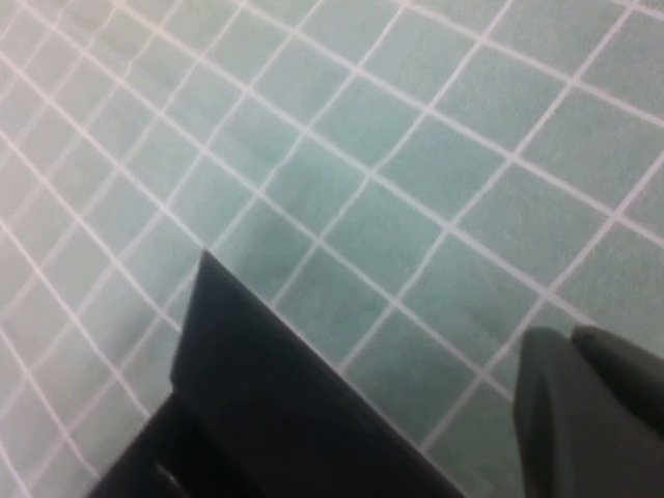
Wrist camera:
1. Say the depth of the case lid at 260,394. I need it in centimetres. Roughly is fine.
28 centimetres
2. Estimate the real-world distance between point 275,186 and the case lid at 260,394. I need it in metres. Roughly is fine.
0.11 metres
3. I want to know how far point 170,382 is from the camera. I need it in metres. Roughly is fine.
0.32 metres
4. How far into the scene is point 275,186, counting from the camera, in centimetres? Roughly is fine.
33 centimetres
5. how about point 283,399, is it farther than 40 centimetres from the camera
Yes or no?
no
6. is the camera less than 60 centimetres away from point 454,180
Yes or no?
yes
